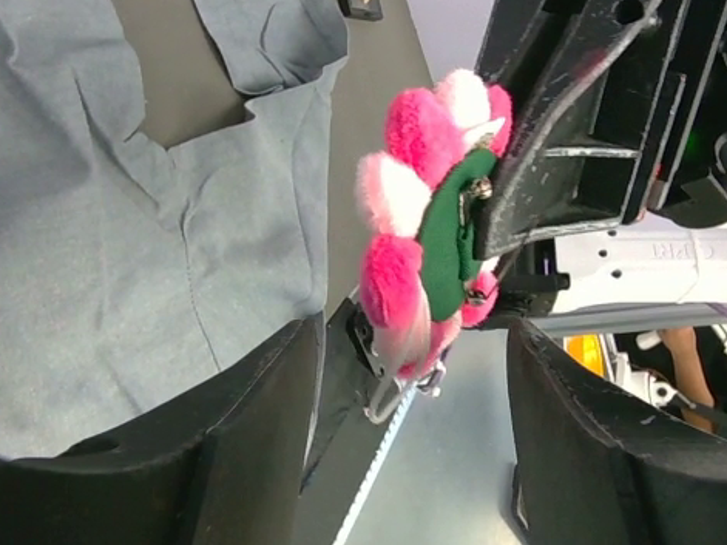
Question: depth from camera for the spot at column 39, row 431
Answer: Roughly 0.263 m.

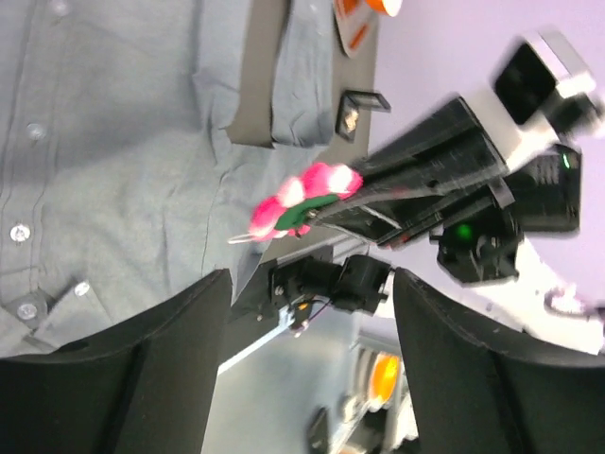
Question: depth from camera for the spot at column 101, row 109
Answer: Roughly 0.299 m.

